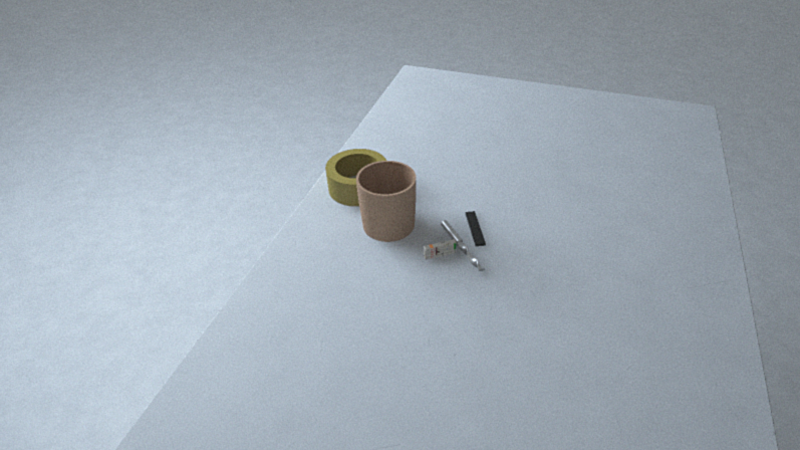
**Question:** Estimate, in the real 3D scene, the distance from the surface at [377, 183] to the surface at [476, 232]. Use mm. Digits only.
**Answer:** 181

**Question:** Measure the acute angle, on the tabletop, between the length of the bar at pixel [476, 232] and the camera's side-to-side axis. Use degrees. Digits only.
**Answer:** 83

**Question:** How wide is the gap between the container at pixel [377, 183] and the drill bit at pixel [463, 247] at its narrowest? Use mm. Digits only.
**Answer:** 43

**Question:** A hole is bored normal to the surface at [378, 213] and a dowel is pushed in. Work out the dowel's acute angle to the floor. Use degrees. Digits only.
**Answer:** 2

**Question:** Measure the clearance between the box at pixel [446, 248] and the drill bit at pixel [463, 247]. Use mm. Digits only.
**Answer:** 6

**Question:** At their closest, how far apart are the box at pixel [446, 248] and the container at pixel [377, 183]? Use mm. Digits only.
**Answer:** 51

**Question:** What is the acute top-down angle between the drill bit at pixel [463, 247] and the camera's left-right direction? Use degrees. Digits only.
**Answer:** 66

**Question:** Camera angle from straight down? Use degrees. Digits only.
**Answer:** 49

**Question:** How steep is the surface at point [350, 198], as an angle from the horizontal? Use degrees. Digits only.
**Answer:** 90

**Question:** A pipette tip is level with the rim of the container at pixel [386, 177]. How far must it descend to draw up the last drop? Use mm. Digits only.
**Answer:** 95

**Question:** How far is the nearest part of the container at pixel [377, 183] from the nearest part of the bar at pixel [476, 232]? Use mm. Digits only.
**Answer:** 88

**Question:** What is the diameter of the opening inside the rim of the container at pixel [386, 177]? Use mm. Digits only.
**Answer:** 86

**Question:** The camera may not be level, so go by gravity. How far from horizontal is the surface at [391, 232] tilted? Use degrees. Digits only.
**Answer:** 87

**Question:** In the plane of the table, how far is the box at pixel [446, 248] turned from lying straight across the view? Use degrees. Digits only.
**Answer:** 16

